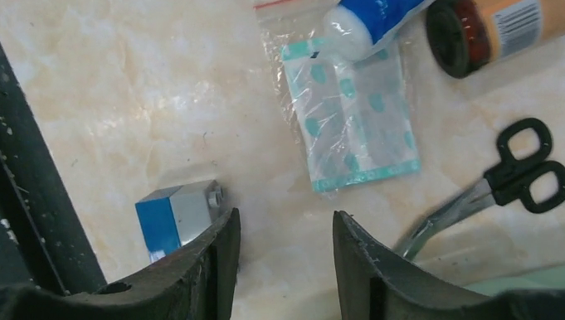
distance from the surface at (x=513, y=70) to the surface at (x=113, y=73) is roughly 24.0 centimetres
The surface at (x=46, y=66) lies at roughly 21.4 centimetres from the camera.
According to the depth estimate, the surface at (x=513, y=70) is 21.3 centimetres from the camera.
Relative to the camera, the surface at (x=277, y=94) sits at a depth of 21.6 centimetres.
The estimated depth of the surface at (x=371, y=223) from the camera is 22.7 centimetres.
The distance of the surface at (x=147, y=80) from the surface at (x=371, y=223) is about 16.2 centimetres.
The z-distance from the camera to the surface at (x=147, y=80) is 21.5 centimetres.
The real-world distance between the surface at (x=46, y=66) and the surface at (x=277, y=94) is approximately 13.5 centimetres.
